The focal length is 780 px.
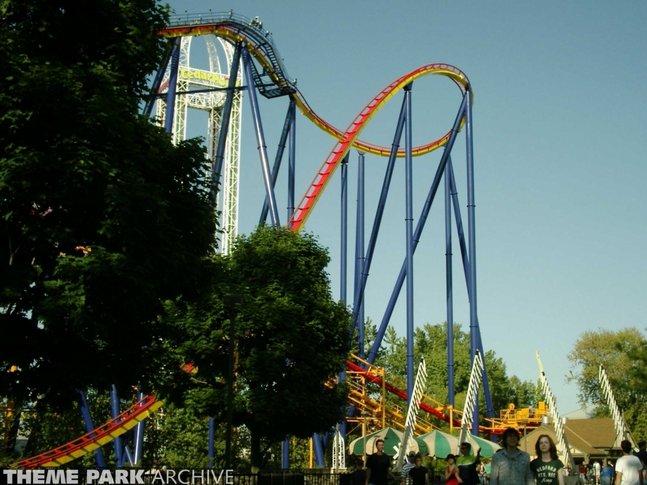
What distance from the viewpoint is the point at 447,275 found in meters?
31.7

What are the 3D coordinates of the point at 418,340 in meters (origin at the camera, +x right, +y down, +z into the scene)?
(8.15, 8.44, 67.32)

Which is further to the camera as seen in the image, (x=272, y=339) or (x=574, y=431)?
(x=574, y=431)

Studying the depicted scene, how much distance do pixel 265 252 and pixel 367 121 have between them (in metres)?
11.4

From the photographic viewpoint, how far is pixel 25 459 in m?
27.1

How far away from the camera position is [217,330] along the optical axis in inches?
833

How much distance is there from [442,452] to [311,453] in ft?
36.7

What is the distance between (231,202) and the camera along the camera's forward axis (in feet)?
161

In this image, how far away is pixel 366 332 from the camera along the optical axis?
181ft

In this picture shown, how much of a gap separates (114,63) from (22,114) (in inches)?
91.3

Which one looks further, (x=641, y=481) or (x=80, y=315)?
(x=80, y=315)

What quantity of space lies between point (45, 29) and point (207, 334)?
34.7 ft

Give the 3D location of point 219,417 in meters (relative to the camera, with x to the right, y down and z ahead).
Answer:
(-2.87, 4.80, 21.50)

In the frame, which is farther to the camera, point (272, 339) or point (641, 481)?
point (272, 339)

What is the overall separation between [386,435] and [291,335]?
427cm

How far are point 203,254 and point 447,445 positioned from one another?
38.3ft

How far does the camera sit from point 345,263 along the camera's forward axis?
34.4m

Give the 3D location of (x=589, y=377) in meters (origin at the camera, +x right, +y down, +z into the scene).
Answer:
(18.68, 9.47, 55.03)

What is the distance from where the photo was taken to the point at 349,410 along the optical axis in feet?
99.9

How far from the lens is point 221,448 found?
122ft

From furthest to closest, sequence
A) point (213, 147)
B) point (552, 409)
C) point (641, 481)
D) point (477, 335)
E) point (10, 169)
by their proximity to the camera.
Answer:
point (213, 147) > point (477, 335) > point (552, 409) > point (10, 169) > point (641, 481)

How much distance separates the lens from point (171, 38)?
28655 mm

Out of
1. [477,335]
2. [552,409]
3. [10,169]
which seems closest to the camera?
[10,169]
